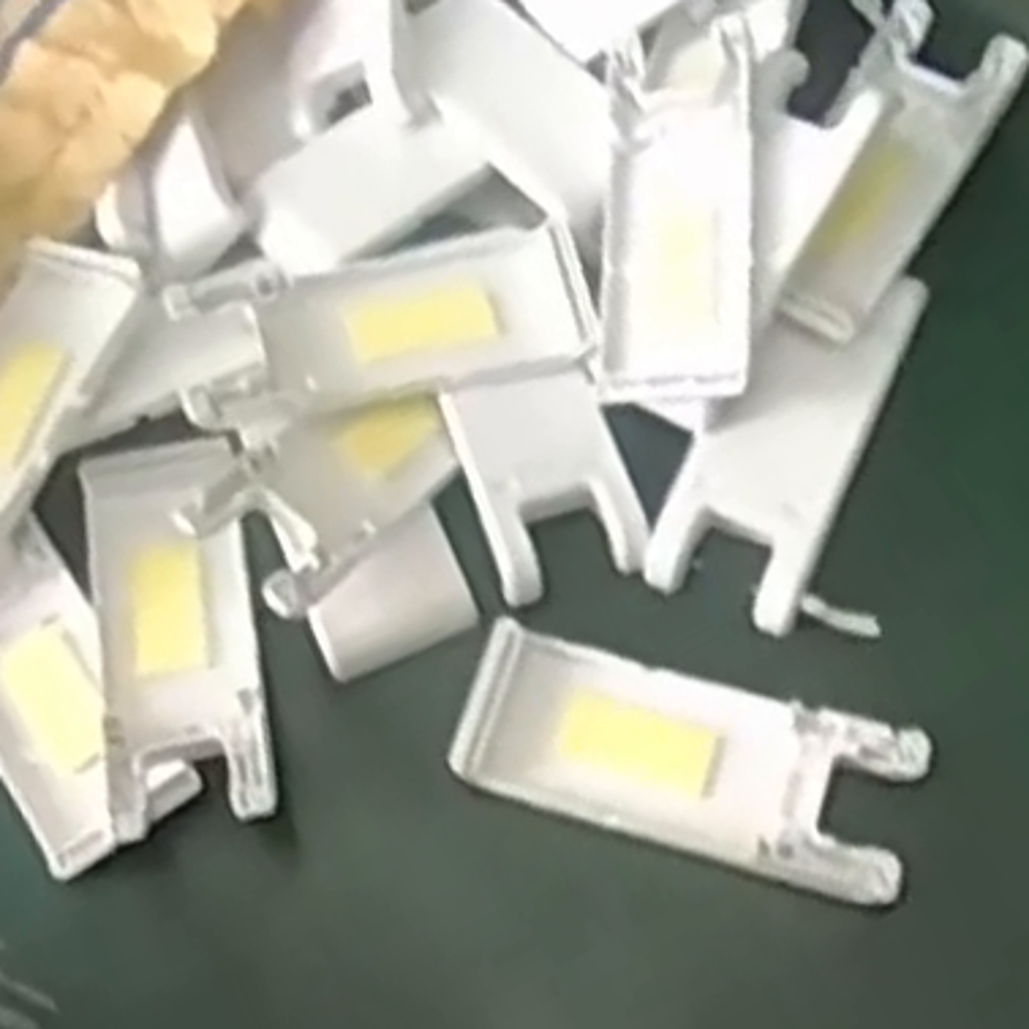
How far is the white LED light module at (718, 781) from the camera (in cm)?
43.5
